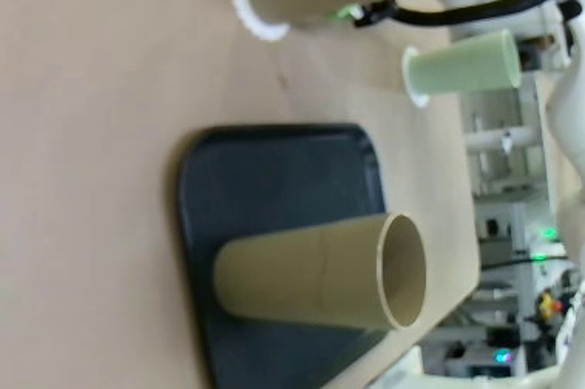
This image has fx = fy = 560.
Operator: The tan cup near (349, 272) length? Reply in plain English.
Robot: That's around 169mm.
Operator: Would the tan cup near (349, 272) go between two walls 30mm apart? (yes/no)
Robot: no
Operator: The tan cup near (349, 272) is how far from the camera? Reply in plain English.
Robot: Roughly 372mm.
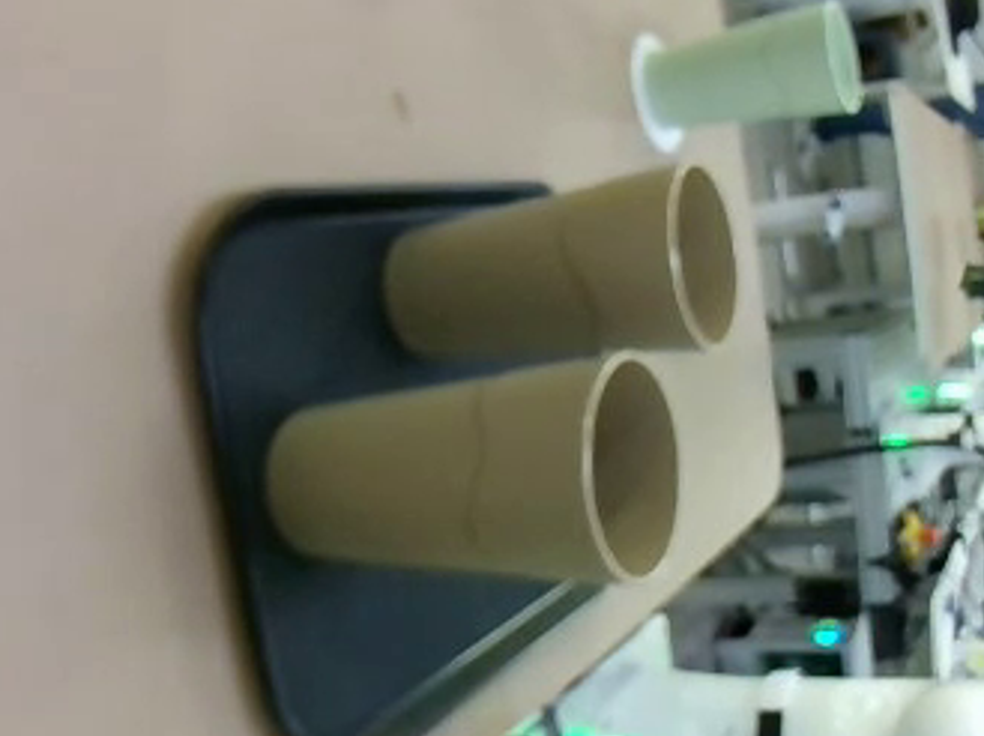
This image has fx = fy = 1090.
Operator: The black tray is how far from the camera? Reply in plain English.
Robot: Roughly 506mm.
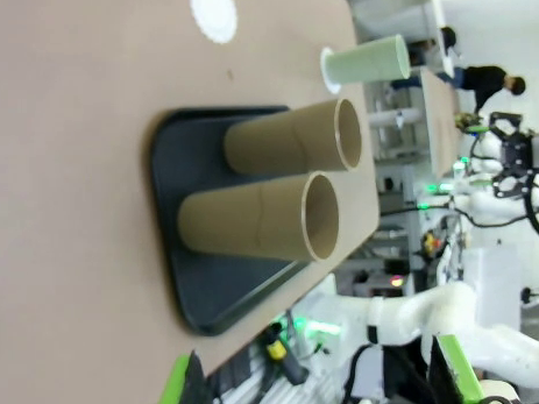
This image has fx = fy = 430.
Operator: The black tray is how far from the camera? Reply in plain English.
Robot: Roughly 506mm.
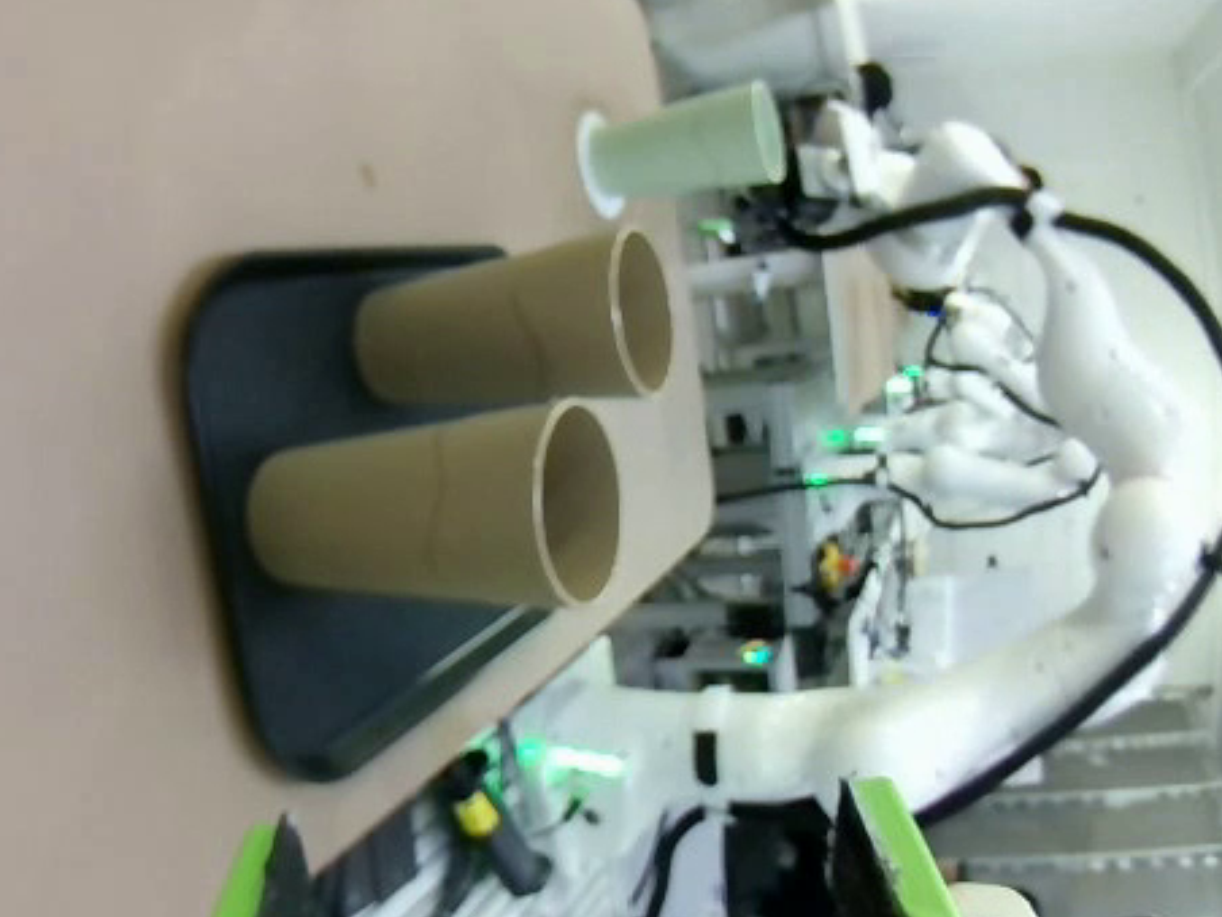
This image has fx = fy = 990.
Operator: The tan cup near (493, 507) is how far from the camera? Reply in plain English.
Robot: Roughly 371mm.
